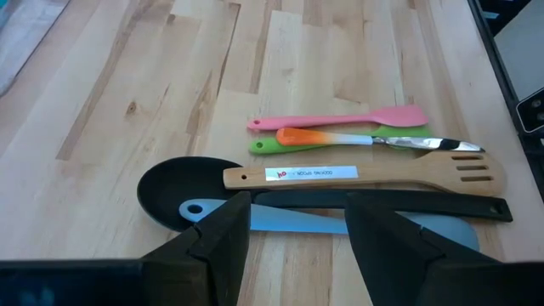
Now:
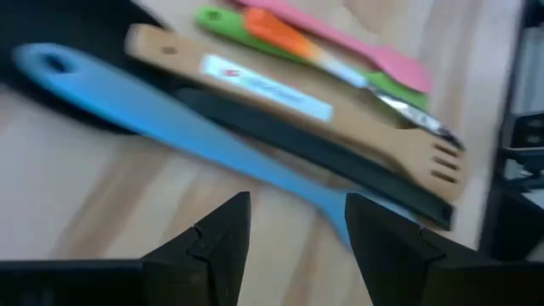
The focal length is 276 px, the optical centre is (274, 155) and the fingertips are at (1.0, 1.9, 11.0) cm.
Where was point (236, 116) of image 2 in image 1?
[295, 199]
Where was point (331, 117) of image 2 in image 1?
[358, 173]
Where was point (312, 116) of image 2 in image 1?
[344, 178]
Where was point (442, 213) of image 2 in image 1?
[494, 209]
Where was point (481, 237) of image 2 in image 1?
out of view
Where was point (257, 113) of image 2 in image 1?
[308, 191]
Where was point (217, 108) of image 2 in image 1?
[281, 198]
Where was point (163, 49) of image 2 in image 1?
[241, 177]
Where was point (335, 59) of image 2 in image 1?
[343, 134]
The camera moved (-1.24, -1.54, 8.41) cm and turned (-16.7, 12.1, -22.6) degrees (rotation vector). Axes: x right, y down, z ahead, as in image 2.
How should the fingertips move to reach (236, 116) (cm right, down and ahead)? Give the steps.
Same point in image 1: (295, 199)
Lens distortion: small
Corrected for the turn = (295, 199) rotated by (16.7, -12.1, 22.6) degrees = (235, 113)
Parallax in y = 113 - 116 = -3 px, too small to triangulate
Depth by eye ≈ 16.8 cm
Right of the camera = (x - centre x) × depth / focal length = (236 - 274) × 16.8 / 276 = -2.3 cm
Down from the camera = (y - centre y) × depth / focal length = (116 - 155) × 16.8 / 276 = -2.4 cm
From the fingertips = (right, down, depth) - fingertips = (-2.3, -2.4, 16.8) - (1.0, 1.9, 11.0) = (-3.3, -4.3, 5.8) cm
If I closed now, would that point be between the fingertips? no
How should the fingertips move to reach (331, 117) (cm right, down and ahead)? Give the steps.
Same point in image 1: (358, 173)
Lens distortion: small
Corrected for the turn = (358, 173) rotated by (16.7, -12.1, 22.6) degrees = (302, 113)
Parallax in x = 302 - 331 = -29 px
Pixels from centre = 302 - 274 = 28 px
Depth = (focal length × move right - pixels from centre × move ahead) / parallax = (276 × (-1.24) - 28 × 8.41) / (-29) = (-342.24 - 235.48) / (-29) = -577.72 / (-29) = 19.9 cm
Right of the camera = (x - centre x) × depth / focal length = (331 - 274) × 19.9 / 276 = 4.1 cm
Down from the camera = (y - centre y) × depth / focal length = (117 - 155) × 19.9 / 276 = -2.7 cm
From the fingertips = (right, down, depth) - fingertips = (4.1, -2.7, 19.9) - (1.0, 1.9, 11.0) = (3.1, -4.6, 8.9) cm
If I closed now, would that point be between the fingertips? no
